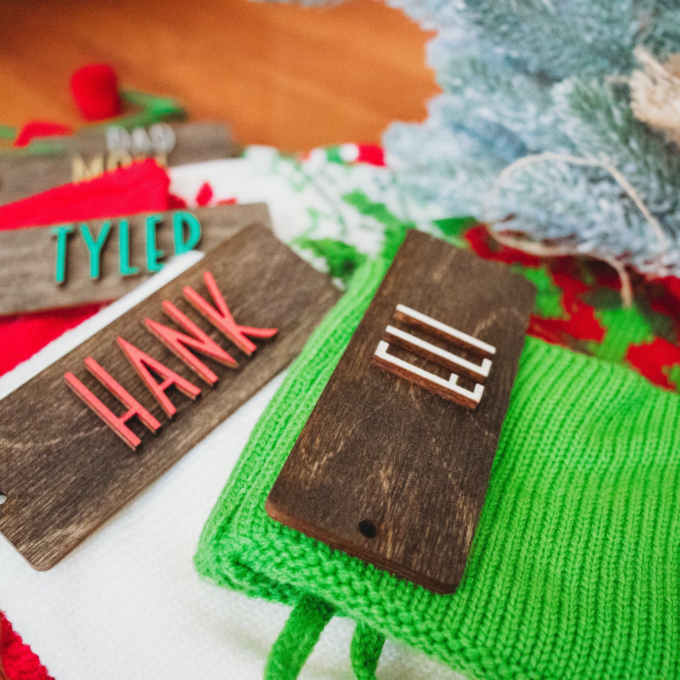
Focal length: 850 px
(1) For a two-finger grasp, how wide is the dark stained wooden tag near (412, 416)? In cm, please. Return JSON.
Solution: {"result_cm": 5.8}
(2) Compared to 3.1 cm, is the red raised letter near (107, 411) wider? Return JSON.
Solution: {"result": false}
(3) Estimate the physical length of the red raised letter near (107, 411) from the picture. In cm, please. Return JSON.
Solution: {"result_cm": 3.6}
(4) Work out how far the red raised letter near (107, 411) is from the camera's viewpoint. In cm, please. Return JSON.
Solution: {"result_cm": 29.3}
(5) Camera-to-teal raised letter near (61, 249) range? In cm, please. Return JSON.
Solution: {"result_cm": 33.4}
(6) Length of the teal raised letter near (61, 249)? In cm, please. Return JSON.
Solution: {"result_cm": 2.3}
